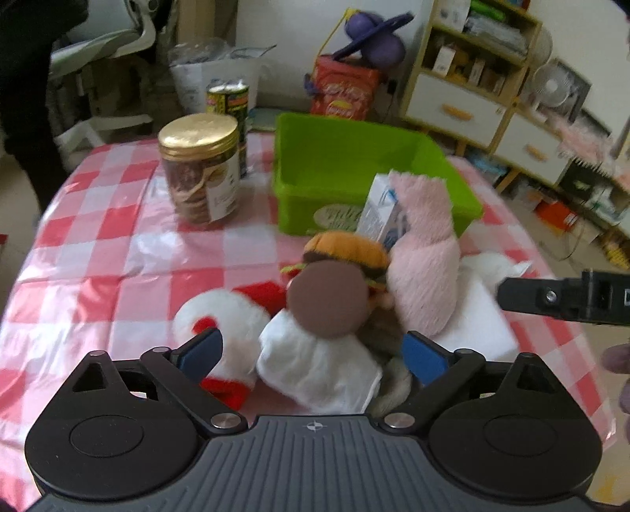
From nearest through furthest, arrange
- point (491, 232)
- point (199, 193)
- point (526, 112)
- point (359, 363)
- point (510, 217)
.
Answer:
point (359, 363)
point (199, 193)
point (491, 232)
point (510, 217)
point (526, 112)

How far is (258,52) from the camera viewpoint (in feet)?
3.059

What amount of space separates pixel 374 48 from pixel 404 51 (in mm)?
112

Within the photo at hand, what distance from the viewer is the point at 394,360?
0.720 ft

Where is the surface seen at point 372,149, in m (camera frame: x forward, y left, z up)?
(0.446, -0.094, 0.189)

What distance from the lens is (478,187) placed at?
490 millimetres

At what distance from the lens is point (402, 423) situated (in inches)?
2.29

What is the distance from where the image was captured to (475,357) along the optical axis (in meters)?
0.087

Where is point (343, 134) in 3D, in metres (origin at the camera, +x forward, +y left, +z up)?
(0.422, -0.045, 0.203)

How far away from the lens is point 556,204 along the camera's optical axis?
1.002 meters

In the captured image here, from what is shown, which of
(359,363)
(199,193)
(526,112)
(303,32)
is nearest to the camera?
(359,363)

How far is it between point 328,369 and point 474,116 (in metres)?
1.096

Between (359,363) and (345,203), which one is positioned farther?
(345,203)

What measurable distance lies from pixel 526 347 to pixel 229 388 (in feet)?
1.034

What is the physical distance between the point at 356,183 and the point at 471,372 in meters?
0.368

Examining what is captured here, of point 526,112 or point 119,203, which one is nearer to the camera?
point 119,203

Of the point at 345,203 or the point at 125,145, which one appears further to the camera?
the point at 125,145

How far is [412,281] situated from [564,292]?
109 mm

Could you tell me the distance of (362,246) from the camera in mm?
216

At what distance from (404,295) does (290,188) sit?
0.473 ft

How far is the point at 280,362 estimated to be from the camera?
161 mm

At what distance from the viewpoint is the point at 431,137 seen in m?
1.047

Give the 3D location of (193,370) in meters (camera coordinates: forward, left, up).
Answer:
(0.100, 0.046, -0.040)
